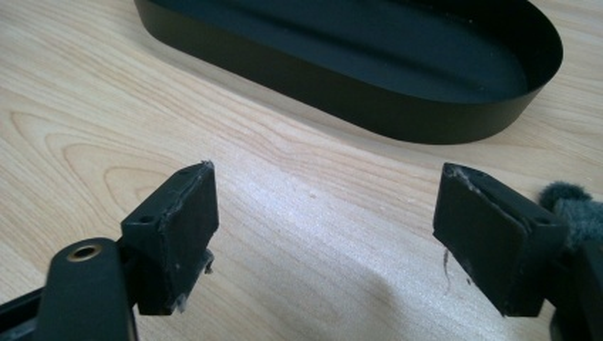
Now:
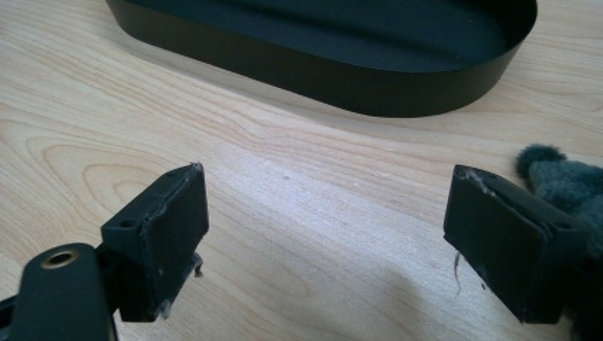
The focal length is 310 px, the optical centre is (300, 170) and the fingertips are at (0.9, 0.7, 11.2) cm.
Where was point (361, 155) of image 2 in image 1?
[388, 179]
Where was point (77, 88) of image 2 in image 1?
[100, 87]
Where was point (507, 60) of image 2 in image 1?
[533, 97]
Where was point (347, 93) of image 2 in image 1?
[376, 115]
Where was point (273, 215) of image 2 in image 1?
[299, 233]
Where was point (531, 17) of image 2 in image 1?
[557, 59]
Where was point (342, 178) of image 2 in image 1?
[368, 200]
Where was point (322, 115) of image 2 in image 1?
[348, 135]
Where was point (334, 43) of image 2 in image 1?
[359, 64]
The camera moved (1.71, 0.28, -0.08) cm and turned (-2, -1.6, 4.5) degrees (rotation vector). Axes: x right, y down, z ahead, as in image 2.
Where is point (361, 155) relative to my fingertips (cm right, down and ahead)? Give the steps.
In image 1: (388, 179)
Lens distortion: small
Without the rotation = (388, 179) rotated by (2, 1.6, -4.5) degrees = (397, 161)
Disparity in x = 397 − 361 = 36 px
Pixels from centre = 397 − 300 = 97 px
Depth = (focal length × move right − pixels from centre × move ahead) ÷ disparity = (310 × 1.71 − 97 × (-0.08)) ÷ 36 = (530.1 − (-7.76)) ÷ 36 = 537.86 ÷ 36 = 14.9 cm
Right of the camera = (x − centre x) × depth ÷ focal length = (361 − 300) × 14.9 ÷ 310 = 2.9 cm
Down from the camera = (y − centre y) × depth ÷ focal length = (155 − 170) × 14.9 ÷ 310 = -0.7 cm
Offset = (right, down, depth) − fingertips = (2.9, -0.7, 14.9) − (0.9, 0.7, 11.2) = (2.0, -1.4, 3.7) cm
Would the fingertips close on that exact spot? no
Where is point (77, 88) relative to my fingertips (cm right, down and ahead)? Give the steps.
In image 1: (100, 87)
Lens distortion: small
Without the rotation = (100, 87) rotated by (2, 1.6, -4.5) degrees = (104, 92)
Disparity in x = 104 − 77 = 27 px
Pixels from centre = 104 − 300 = -196 px
Depth = (focal length × move right − pixels from centre × move ahead) ÷ disparity = (310 × 1.71 − (-196) × (-0.08)) ÷ 27 = (530.1 − 15.68) ÷ 27 = 514.42 ÷ 27 = 19.1 cm
Right of the camera = (x − centre x) × depth ÷ focal length = (77 − 300) × 19.1 ÷ 310 = -13.7 cm
Down from the camera = (y − centre y) × depth ÷ focal length = (88 − 170) × 19.1 ÷ 310 = -5.1 cm
Offset = (right, down, depth) − fingertips = (-13.7, -5.1, 19.1) − (0.9, 0.7, 11.2) = (-14.6, -5.8, 7.9) cm
Would the fingertips close on that exact spot? no
